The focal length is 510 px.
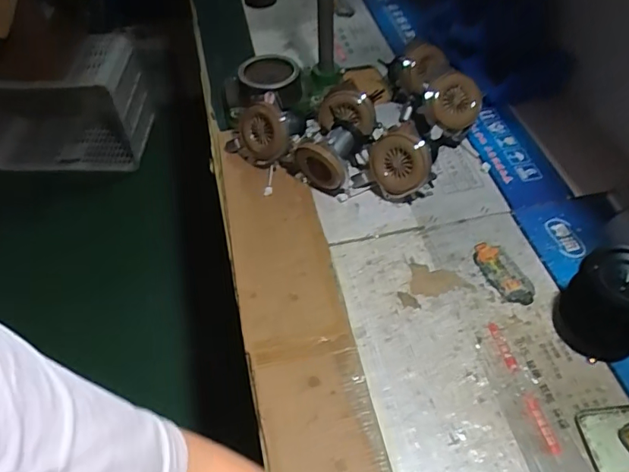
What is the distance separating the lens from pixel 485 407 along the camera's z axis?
0.647 m

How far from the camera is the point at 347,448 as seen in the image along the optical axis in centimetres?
61.9

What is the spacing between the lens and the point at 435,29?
3.765ft

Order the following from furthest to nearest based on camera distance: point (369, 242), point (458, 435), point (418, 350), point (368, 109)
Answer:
point (368, 109)
point (369, 242)
point (418, 350)
point (458, 435)

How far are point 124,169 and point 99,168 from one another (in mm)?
110

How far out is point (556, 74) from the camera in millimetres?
974

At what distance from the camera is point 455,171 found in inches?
36.33

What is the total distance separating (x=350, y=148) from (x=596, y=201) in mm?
428

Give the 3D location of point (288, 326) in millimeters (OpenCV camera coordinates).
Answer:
(-38, 132, 737)

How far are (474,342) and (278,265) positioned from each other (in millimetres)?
319

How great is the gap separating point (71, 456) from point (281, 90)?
84.8 centimetres

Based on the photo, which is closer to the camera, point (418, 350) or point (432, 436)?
point (432, 436)

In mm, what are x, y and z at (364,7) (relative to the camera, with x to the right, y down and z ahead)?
(131, -596, 1322)

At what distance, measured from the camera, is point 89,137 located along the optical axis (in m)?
2.100

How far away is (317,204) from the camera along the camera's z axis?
2.858ft

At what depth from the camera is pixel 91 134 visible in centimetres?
205.6

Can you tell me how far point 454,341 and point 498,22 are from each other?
27.86 inches

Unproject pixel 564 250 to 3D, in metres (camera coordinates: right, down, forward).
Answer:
(0.396, 0.022, 0.800)

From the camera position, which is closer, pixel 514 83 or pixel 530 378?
pixel 530 378

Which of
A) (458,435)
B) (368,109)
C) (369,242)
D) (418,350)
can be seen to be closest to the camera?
(458,435)

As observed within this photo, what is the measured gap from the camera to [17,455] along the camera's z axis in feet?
0.681

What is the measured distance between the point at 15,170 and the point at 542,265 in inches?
83.21

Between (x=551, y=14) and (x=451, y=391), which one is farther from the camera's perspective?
(x=551, y=14)
